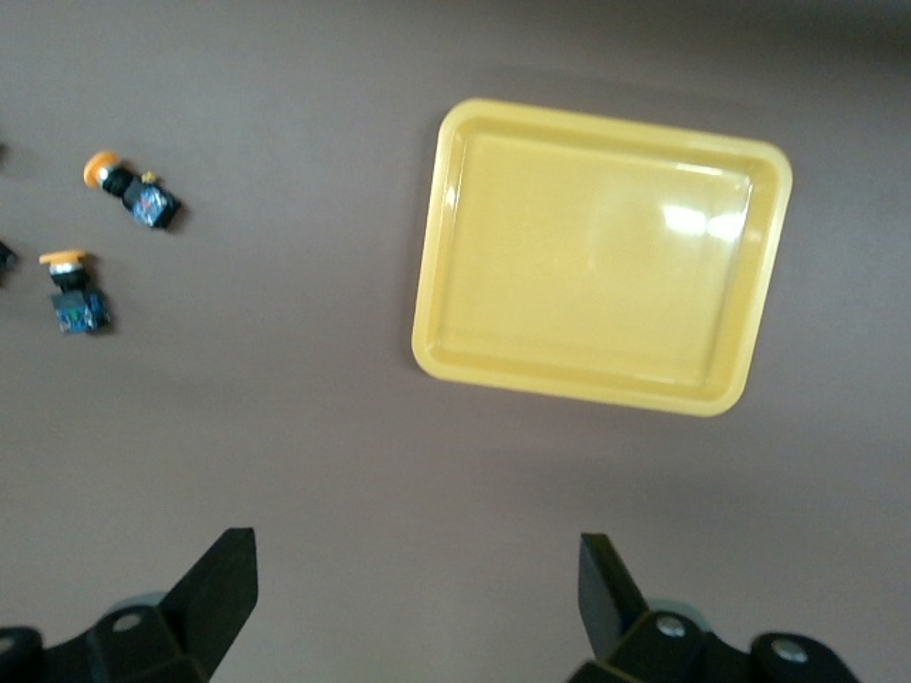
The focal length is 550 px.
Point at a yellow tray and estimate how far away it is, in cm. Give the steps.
Position in the image: (599, 249)
Endpoints: (425, 233), (768, 284)
Size in the image = √((768 - 425)² + (284 - 233)²) = 347 px
Actual size ≈ 33.4 cm
Distance from the camera = focal length · actual size / size in the image = 550 · 33.4 / 347 = 52.9 cm
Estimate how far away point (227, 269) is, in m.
0.562
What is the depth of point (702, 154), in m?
0.519
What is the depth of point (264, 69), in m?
0.528
